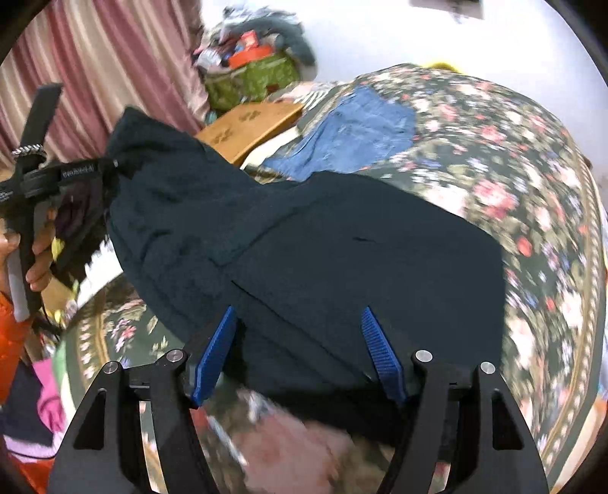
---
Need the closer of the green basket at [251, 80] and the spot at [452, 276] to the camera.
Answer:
spot at [452, 276]
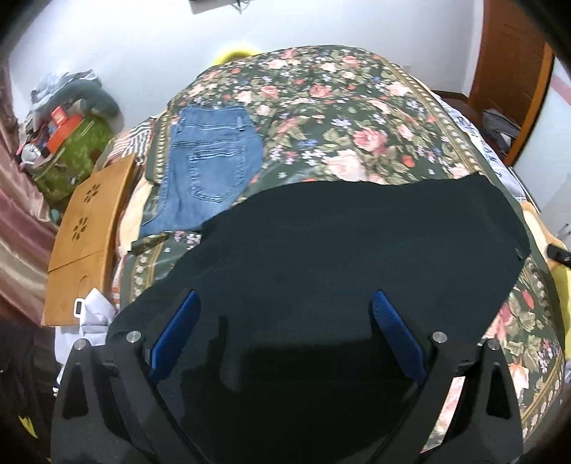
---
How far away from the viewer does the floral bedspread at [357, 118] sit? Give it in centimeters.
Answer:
31.1
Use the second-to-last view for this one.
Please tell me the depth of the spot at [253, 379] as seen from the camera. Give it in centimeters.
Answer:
11.1
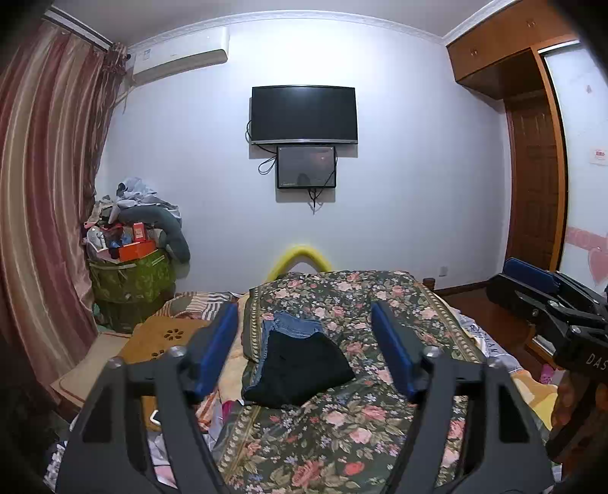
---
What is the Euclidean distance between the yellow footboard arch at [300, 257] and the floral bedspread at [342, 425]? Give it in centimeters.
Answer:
141.8
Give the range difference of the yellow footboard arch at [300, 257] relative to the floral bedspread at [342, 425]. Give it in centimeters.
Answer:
139.7
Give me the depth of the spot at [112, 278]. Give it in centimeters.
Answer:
115.6
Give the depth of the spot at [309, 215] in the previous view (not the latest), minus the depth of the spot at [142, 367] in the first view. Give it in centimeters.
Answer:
13.6
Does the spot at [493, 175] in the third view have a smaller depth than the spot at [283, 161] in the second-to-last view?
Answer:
no
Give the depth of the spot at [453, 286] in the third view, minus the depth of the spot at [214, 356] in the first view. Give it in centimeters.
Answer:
184.7
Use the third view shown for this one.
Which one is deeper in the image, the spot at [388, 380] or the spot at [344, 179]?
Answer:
spot at [344, 179]
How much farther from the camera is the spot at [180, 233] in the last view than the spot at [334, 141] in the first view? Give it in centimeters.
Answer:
107.2
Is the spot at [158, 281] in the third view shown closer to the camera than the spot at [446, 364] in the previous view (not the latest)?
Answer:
no
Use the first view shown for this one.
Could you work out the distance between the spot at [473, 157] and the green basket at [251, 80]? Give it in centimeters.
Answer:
140.0
